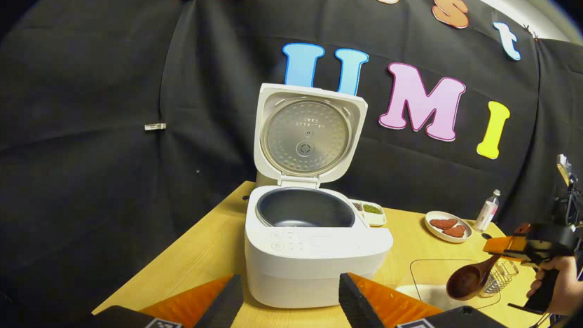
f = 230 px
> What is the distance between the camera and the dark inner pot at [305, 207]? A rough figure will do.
53 centimeters
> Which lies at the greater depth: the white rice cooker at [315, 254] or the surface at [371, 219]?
the surface at [371, 219]
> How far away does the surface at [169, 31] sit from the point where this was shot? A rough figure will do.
70 centimeters
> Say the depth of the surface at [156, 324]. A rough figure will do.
6 centimeters
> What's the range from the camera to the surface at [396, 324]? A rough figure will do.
7 centimeters
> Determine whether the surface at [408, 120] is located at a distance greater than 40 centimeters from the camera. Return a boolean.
true
